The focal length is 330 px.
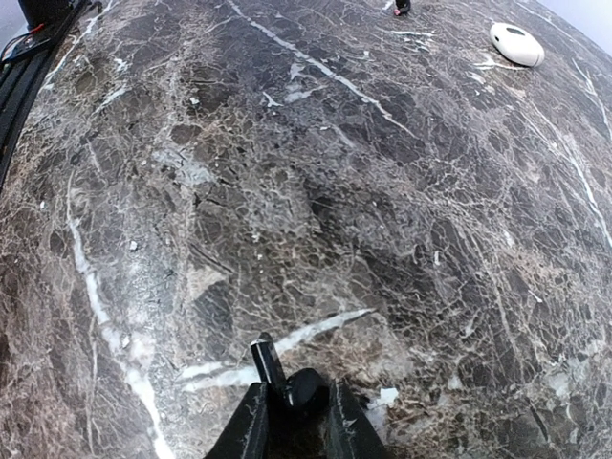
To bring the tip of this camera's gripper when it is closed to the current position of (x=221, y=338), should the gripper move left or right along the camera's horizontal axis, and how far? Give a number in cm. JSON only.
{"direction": "left", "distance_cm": 2.7}

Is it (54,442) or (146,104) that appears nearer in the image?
(54,442)

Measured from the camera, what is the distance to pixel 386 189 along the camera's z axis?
14.1cm

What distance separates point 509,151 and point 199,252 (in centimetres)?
17.1

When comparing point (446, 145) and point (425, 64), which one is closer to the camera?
point (446, 145)

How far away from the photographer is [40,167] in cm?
15.4

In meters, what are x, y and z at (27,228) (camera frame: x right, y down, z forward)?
(-0.142, -0.001, 0.132)

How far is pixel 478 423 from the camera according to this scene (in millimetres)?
89

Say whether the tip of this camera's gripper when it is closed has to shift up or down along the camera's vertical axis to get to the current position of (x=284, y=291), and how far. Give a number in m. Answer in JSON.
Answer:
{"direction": "up", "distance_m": 0.030}

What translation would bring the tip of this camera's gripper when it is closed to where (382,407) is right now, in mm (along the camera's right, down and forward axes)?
(28, 7, 2)

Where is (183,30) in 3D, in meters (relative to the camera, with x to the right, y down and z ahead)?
(-0.097, -0.171, 0.233)

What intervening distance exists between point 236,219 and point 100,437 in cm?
10.2

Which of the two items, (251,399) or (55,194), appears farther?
(55,194)

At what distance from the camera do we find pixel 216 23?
0.773 feet

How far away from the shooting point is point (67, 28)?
0.910 ft

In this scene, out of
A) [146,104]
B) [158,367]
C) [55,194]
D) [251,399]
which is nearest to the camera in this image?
[251,399]

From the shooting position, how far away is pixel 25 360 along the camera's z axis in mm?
98

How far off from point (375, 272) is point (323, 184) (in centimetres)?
4.6

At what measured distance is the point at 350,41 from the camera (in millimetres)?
213

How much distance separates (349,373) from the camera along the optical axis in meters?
0.102

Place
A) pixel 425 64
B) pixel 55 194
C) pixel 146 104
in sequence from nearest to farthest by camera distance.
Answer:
pixel 55 194 → pixel 146 104 → pixel 425 64

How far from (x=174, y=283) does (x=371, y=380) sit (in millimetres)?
80

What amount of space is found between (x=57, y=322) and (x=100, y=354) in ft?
0.090

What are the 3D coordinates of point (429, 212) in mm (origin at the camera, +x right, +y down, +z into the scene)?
(58, -8, 134)

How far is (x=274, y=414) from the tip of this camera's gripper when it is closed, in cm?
1.1

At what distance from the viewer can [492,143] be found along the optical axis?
15.9cm

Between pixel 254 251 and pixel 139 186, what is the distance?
0.222 ft
